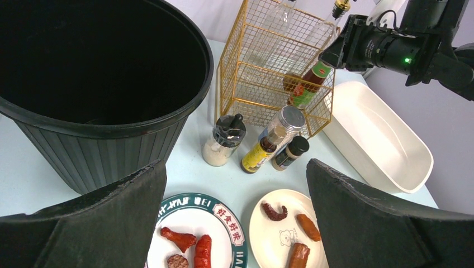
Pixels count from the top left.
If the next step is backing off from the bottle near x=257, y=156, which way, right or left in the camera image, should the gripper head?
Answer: left
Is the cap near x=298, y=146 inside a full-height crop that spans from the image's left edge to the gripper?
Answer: no
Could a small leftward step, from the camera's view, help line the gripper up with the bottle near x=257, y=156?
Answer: no
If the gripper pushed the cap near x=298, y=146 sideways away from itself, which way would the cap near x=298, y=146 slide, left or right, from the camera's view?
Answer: right
